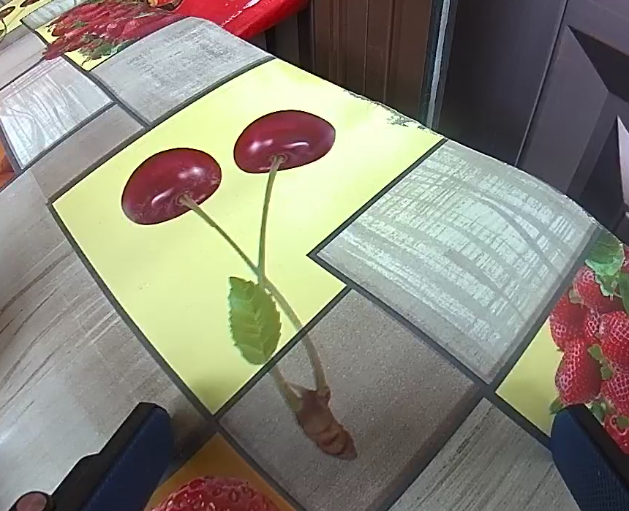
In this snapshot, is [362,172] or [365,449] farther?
[362,172]

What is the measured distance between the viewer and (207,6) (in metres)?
0.52

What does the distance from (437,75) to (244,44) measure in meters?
0.16

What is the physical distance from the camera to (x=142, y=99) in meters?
0.20

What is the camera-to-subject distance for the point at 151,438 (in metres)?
0.09

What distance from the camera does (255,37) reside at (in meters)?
0.50

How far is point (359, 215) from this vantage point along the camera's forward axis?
14.3cm

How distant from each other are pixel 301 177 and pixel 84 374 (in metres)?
0.10

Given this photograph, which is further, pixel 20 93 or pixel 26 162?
pixel 20 93

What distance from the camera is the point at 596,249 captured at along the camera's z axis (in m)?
0.13

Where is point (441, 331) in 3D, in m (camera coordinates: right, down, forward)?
(0.034, 0.020, 0.117)

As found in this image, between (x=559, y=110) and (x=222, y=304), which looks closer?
(x=222, y=304)

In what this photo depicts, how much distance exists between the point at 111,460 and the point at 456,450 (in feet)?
0.26

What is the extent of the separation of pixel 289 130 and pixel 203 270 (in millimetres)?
69

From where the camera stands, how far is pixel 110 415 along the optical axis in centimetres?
11.0

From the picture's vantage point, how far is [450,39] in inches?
11.35

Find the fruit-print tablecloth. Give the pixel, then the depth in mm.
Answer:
(440, 235), 135 mm

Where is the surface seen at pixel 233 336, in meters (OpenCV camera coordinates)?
(-0.023, 0.022, 0.122)
